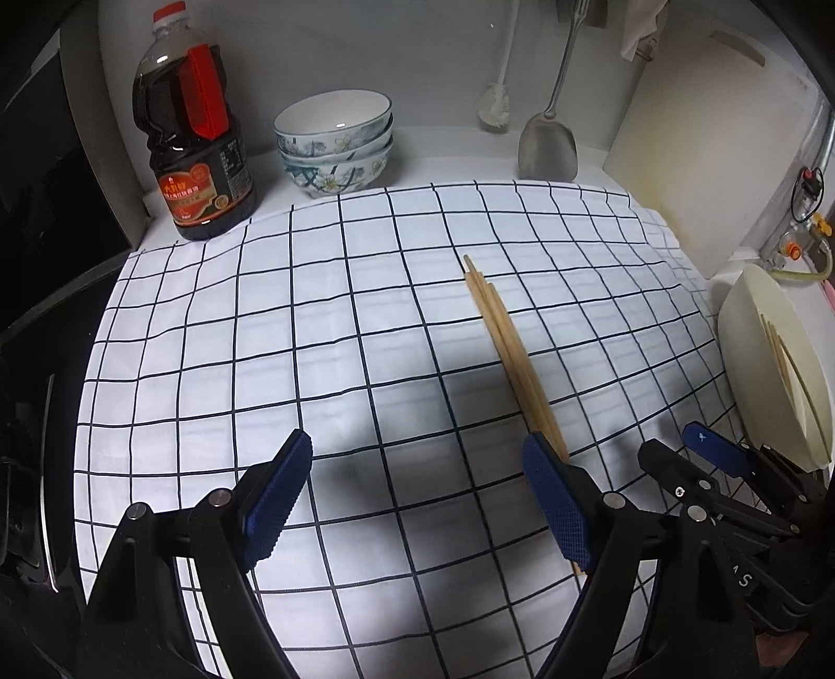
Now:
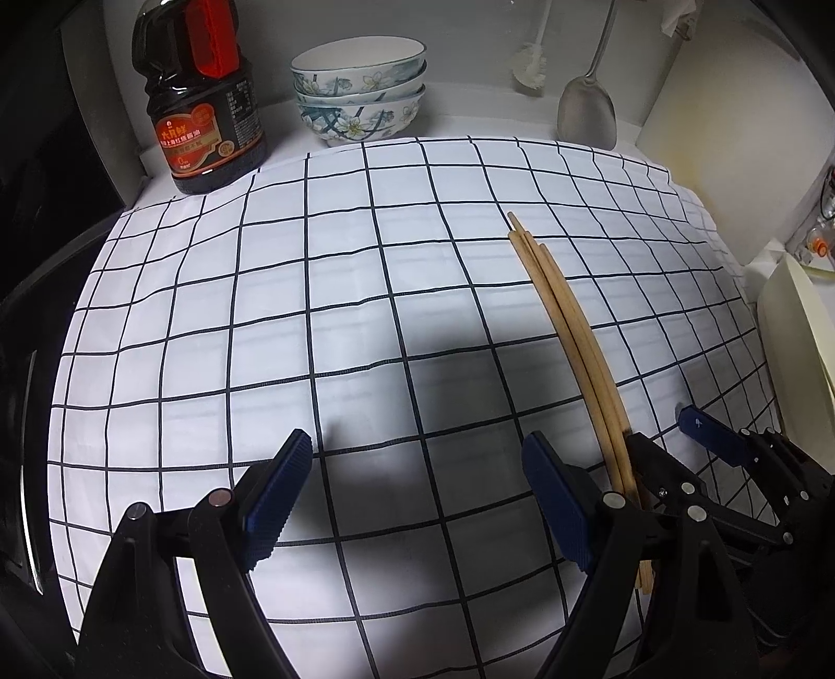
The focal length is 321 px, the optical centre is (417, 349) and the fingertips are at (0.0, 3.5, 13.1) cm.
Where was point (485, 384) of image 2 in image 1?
[434, 404]
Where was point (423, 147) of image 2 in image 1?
[390, 198]
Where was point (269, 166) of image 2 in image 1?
[259, 217]
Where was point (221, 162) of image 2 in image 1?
[217, 213]
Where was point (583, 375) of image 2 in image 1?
[521, 394]
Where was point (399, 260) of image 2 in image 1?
[367, 305]
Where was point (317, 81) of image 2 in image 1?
[296, 143]
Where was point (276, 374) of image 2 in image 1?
[271, 399]
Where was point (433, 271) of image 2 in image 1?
[395, 313]
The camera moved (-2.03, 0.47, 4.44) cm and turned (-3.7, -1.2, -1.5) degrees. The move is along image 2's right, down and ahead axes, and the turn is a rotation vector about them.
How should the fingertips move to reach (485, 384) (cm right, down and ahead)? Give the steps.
Match in image 1: (434, 404)
Lens distortion: small
Corrected for the turn = (434, 404) rotated by (3.7, 1.2, 1.5) degrees = (439, 383)
Disparity in x = 439 - 485 = -46 px
Pixels from centre = 439 - 417 = 22 px
Depth = (focal length · move right - pixels from centre · move ahead) / disparity = (321 · (-2.03) - 22 · 4.44) / (-46) = (-651.63 - 97.68) / (-46) = -749.31 / (-46) = 16.3 cm
Right of the camera = (x - centre x) · depth / focal length = (485 - 417) · 16.3 / 321 = 3.5 cm
Down from the camera = (y - centre y) · depth / focal length = (384 - 349) · 16.3 / 321 = 1.8 cm
Offset = (right, down, depth) - fingertips = (3.5, 1.8, 16.3) - (0.0, 3.5, 13.1) = (3.5, -1.7, 3.2) cm
Would the fingertips close on that exact spot? no
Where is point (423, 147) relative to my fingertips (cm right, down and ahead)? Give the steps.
Match in image 1: (390, 198)
Lens distortion: too large to triangulate
Estimated depth ≈ 22.7 cm
Right of the camera ≈ 0.5 cm
Down from the camera ≈ -16.6 cm
Offset = (right, down, depth) - fingertips = (0.5, -16.6, 22.7) - (0.0, 3.5, 13.1) = (0.5, -20.1, 9.6) cm
Would the fingertips close on that exact spot? no
